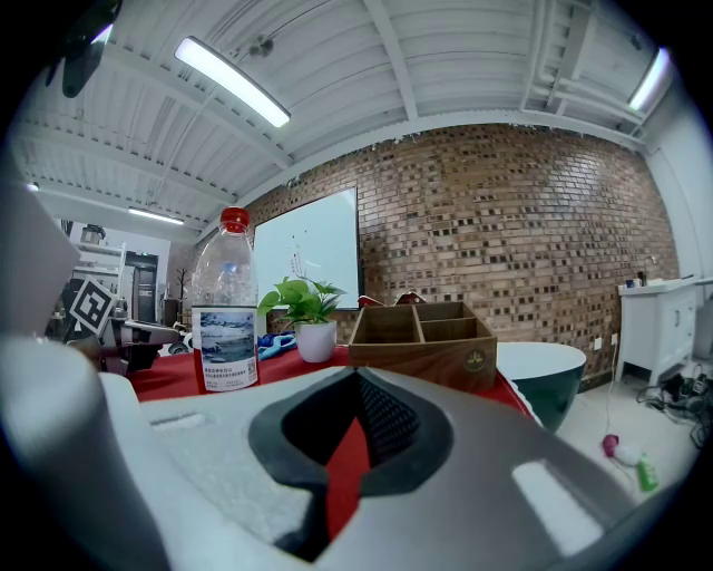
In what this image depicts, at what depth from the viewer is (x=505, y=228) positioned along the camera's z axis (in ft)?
3.241

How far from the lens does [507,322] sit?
94.3 cm

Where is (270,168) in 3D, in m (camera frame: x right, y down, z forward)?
(-1.377, -1.824, 2.178)

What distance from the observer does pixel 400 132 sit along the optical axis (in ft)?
4.522

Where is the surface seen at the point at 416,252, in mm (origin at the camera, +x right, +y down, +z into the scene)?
(454, -248, 1255)

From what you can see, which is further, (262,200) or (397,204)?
(262,200)

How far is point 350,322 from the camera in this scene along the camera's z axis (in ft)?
4.719

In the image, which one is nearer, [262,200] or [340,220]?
[340,220]

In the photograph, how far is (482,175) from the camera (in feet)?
3.475

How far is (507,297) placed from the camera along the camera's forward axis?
3.149 feet

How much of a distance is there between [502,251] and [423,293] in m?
0.679

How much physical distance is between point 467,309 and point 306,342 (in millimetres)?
332

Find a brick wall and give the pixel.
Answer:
(535, 222)

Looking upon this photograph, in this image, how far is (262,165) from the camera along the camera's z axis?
81.58 inches

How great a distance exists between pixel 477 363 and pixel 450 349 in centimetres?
4.4

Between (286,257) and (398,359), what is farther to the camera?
(286,257)

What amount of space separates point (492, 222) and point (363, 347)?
1409 mm

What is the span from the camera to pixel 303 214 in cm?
135.0
